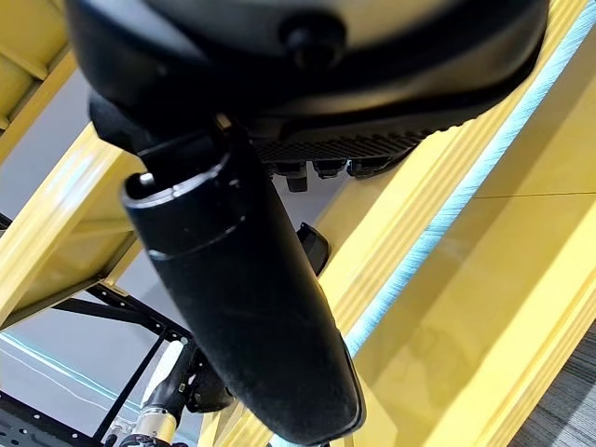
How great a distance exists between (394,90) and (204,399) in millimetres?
501

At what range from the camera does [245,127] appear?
6.4cm

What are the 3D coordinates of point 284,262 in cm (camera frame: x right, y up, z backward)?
(-0.3, -0.8, -7.0)

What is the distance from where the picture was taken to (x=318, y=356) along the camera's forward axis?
7.9cm

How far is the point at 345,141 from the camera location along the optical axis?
0.076m

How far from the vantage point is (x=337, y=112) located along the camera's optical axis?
6.9cm

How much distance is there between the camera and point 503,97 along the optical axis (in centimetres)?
8.1

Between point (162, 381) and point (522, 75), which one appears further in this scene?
point (162, 381)

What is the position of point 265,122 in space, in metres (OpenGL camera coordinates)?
(-0.007, 0.025, -0.064)

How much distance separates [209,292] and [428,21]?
0.079m

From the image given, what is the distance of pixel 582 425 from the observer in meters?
0.505

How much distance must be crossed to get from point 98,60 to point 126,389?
69.5 cm

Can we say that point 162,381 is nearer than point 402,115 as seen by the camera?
No

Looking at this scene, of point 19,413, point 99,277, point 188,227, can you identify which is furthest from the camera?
point 99,277

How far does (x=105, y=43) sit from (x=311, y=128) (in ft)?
0.161

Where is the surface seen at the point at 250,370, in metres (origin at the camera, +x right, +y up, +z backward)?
(-0.012, -0.038, -0.077)

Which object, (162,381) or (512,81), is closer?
(512,81)

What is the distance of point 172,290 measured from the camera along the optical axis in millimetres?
71

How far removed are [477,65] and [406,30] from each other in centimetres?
2.3

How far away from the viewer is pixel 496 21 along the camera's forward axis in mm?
64

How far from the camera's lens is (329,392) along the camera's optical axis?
0.083 metres

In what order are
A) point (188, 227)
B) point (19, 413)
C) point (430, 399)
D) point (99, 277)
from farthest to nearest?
1. point (99, 277)
2. point (430, 399)
3. point (19, 413)
4. point (188, 227)

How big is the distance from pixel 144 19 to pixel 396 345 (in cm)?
81.1
